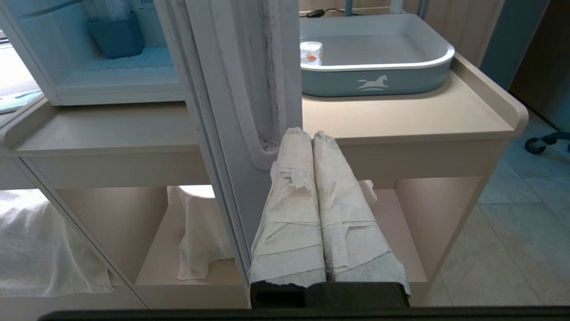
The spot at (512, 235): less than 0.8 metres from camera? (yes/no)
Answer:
no
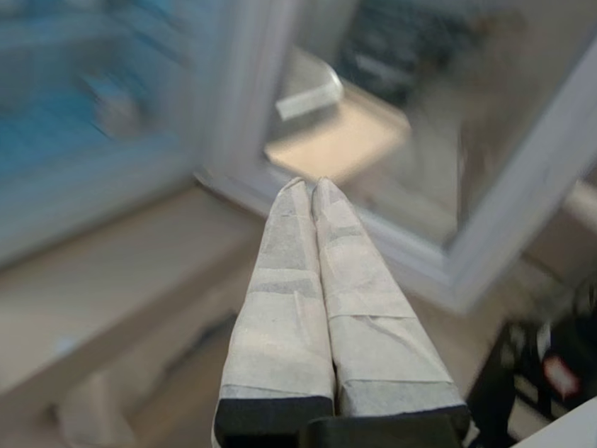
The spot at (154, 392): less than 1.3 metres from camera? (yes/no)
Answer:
yes
